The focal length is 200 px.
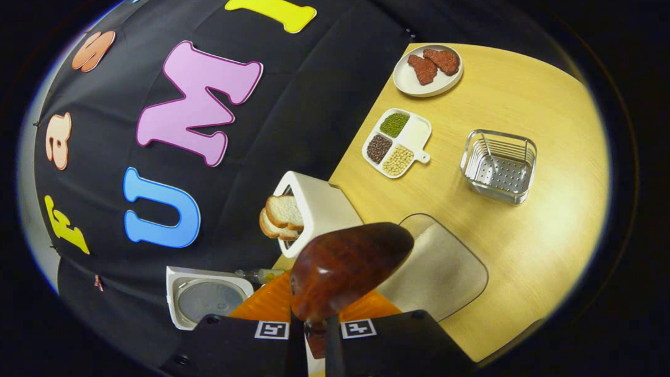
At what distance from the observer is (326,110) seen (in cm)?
62.4

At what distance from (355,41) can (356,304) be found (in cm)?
79.9

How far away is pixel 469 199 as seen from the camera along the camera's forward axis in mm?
289

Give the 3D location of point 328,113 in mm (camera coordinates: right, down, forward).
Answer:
(-18, -286, 632)

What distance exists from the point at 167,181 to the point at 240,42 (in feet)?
1.810

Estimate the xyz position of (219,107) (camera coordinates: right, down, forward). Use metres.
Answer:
(-0.333, -0.269, 0.467)

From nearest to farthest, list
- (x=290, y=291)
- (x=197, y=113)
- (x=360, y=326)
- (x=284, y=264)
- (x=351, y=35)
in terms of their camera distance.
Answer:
1. (x=360, y=326)
2. (x=290, y=291)
3. (x=197, y=113)
4. (x=351, y=35)
5. (x=284, y=264)

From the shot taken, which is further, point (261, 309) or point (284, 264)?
point (284, 264)

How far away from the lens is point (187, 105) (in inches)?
16.28

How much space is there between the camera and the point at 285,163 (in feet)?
2.143

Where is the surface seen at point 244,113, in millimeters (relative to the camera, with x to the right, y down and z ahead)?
(-266, -254, 515)

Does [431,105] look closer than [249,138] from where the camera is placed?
Yes

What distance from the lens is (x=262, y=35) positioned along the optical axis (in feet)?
1.317

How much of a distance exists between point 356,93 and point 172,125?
628mm

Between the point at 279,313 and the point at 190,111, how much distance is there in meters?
0.618

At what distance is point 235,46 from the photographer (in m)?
0.387

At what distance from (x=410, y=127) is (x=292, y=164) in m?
0.416

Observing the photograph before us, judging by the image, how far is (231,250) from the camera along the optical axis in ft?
2.172

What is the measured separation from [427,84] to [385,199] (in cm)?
33.4

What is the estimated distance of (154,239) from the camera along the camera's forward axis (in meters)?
0.484

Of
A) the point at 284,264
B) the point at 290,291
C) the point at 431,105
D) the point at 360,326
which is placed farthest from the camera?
the point at 284,264

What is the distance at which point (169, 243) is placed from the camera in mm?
518

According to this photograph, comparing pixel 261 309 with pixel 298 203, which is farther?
pixel 298 203
